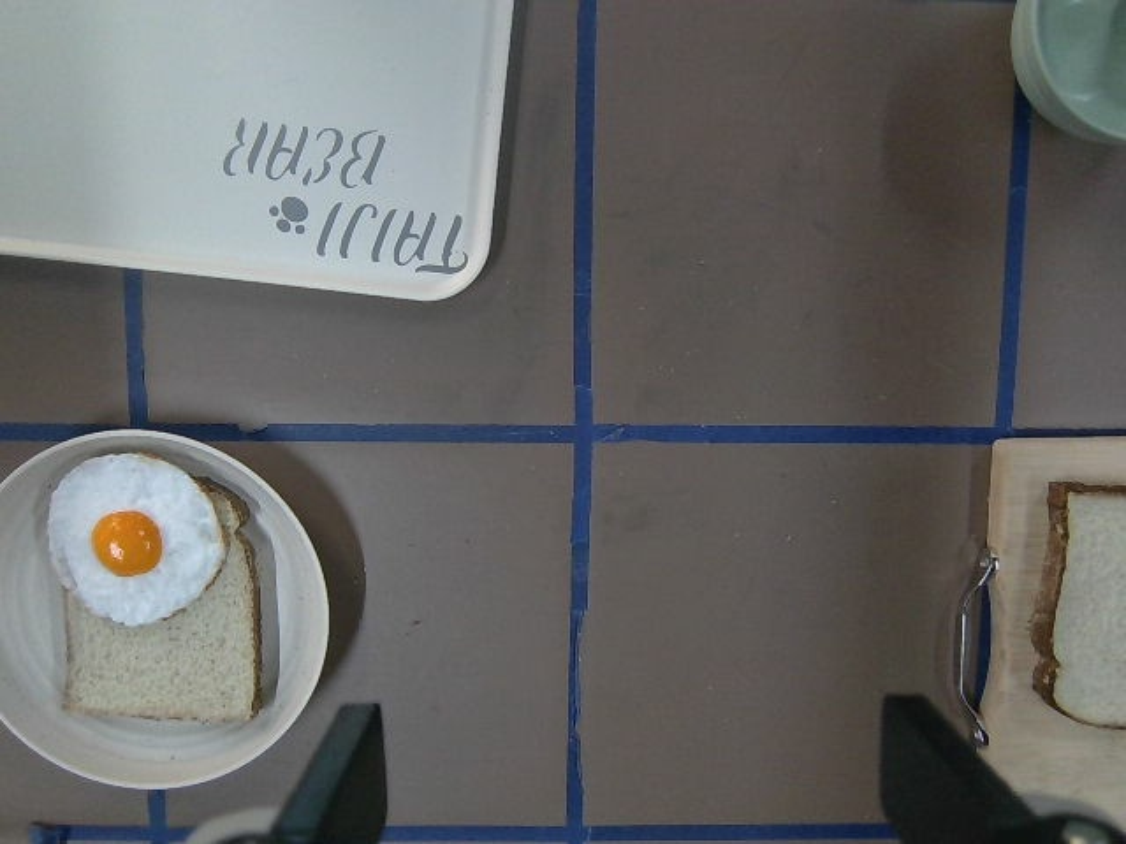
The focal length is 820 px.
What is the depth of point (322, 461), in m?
0.456
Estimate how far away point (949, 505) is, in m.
0.465
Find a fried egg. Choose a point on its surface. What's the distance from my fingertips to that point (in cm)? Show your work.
Where the fingertips would meet: at (626, 716), depth: about 16.0 cm
Fried egg: at (134, 535), depth: about 42.7 cm
Forward = object depth - fingertip depth = 42.7 - 16.0 = 26.7 cm
Right of the fingertips: about -23.7 cm
Down from the fingertips: about 0.2 cm
Straight-line distance = sqrt(forward^2 + right^2 + down^2) = sqrt(26.7^2 + (-23.7)^2 + 0.2^2) = 35.7 cm
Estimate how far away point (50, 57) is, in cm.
42.6
